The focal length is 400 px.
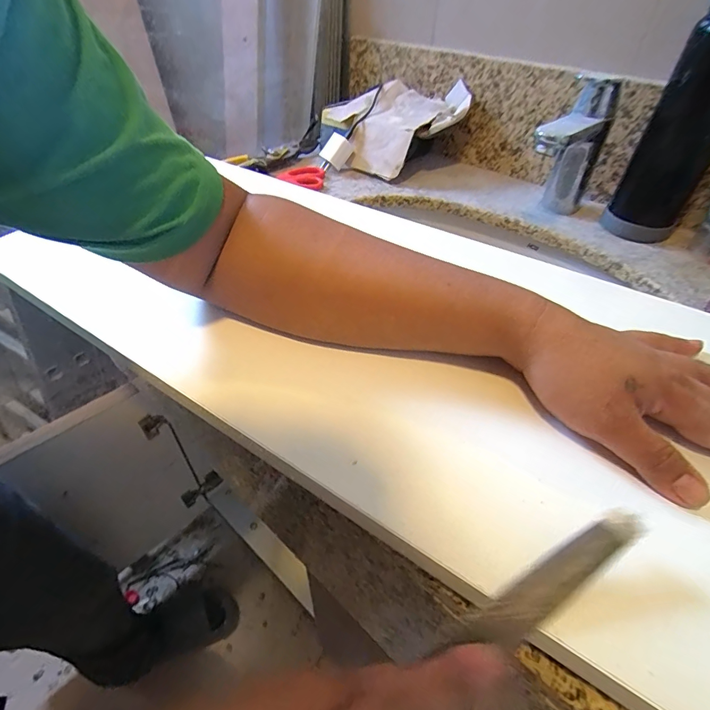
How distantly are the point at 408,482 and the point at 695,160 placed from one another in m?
0.579

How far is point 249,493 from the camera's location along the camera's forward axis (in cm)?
45.3

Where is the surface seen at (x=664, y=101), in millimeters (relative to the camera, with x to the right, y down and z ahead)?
(371, -304, 478)

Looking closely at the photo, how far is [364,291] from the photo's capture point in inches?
10.26

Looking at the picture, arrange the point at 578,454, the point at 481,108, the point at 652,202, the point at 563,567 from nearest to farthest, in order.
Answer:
the point at 563,567, the point at 578,454, the point at 652,202, the point at 481,108

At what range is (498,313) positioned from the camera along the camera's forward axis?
0.243 metres

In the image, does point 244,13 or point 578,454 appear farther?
point 244,13

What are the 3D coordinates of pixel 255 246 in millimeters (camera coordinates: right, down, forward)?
(-70, -76, 278)

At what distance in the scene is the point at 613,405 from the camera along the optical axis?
0.219 m

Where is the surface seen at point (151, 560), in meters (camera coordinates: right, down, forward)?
(-0.542, 0.548, 1.061)

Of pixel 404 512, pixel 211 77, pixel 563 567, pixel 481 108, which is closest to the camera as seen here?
pixel 563 567

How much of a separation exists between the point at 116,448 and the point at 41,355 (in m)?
0.352

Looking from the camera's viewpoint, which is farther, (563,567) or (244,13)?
(244,13)

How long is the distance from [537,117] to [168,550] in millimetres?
1266

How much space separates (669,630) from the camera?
179 millimetres

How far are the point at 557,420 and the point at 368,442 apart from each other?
0.394 ft

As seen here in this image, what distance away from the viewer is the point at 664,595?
0.188 meters

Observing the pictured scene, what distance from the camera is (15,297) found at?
905mm

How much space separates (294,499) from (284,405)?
4.61 inches

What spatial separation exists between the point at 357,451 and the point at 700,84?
562mm

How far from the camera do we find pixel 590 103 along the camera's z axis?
470 millimetres

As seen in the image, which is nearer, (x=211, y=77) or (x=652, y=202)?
(x=652, y=202)

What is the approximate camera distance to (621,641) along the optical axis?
6.92 inches
